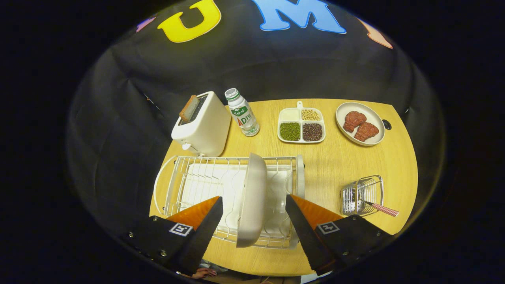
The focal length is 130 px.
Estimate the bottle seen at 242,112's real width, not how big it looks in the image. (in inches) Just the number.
2.3
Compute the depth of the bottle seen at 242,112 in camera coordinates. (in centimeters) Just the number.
34.6
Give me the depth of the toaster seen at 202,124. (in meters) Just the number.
0.328
